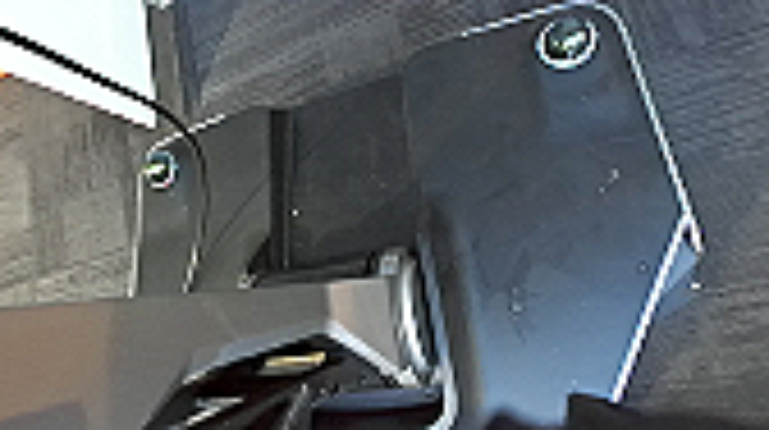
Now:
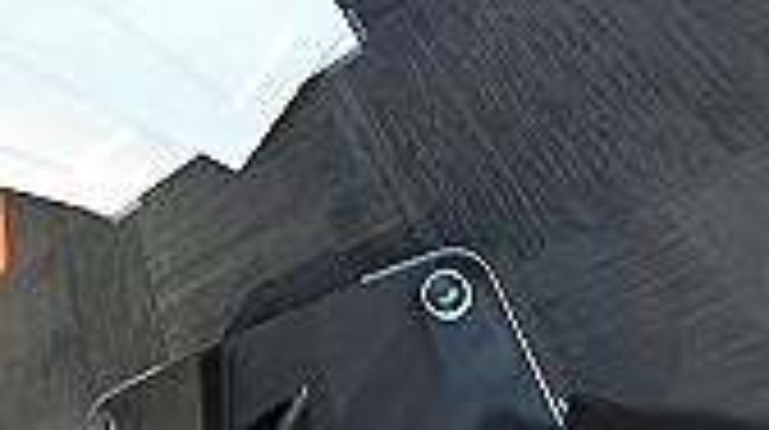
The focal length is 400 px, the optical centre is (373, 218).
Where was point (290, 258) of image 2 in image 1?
[350, 59]
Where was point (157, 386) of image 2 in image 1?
[221, 135]
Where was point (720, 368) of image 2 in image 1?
out of view
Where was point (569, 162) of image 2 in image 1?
out of view
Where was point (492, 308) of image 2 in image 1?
[615, 60]
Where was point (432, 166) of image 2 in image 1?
out of view
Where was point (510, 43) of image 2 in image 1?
out of view
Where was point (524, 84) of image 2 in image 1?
out of view
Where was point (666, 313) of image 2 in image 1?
[754, 150]
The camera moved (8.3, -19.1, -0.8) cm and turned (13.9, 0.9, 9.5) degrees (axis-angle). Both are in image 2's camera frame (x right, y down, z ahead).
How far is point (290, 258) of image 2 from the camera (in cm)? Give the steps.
Match in image 1: (350, 59)
Lens distortion: small
With the camera's turn undone = (350, 59) rotated by (-13.9, -0.9, -9.5) degrees = (329, 169)
Disparity in y = 169 − 258 = -89 px
Pixels from centre = 169 − 218 = -49 px
Depth = (focal length × move down − pixels from centre × move ahead) ÷ disparity = (400 × (-19.1) − (-49) × (-0.8)) ÷ (-89) = (-7640 − 39.2) ÷ (-89) = -7679.2 ÷ (-89) = 86.3 cm
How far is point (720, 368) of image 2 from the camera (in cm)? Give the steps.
Match in image 1: out of view, so can't triangulate
Estimated depth ≈ 57.0 cm
